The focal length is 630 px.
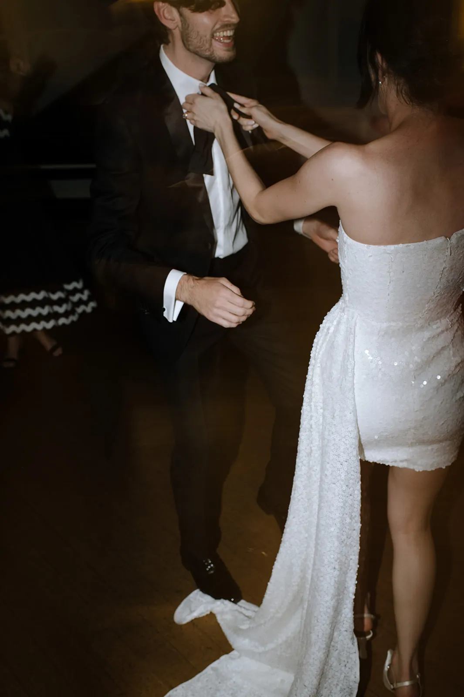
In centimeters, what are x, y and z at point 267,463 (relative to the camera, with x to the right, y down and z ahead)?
(11, 37, 203)

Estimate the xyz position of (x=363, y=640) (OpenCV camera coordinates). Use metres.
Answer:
(0.29, 0.64, 1.38)

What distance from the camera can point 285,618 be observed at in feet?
4.39

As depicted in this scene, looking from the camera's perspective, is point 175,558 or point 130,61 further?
point 175,558

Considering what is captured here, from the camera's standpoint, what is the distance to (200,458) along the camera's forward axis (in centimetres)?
156

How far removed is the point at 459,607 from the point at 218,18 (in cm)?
141

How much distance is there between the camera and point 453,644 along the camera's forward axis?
4.58 ft

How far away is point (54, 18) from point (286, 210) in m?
0.72

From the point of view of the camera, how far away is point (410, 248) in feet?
3.24

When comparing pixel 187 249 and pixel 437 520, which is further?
pixel 437 520

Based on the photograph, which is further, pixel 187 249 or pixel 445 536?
pixel 445 536

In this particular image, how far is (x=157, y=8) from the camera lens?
4.16 ft

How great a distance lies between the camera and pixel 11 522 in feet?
6.04

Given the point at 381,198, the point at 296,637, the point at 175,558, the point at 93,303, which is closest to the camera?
the point at 381,198

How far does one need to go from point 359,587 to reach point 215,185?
38.0 inches

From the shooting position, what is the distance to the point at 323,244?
1503mm

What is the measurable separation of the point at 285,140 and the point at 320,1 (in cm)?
39

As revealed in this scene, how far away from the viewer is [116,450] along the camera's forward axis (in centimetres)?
218

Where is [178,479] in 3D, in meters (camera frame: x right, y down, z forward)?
(-0.13, 0.33, 1.58)

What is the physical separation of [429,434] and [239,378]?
1489 mm

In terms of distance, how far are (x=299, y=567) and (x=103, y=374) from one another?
62.0 inches

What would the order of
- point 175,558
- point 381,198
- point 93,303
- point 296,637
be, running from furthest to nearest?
point 93,303
point 175,558
point 296,637
point 381,198

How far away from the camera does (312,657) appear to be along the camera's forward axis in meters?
1.20
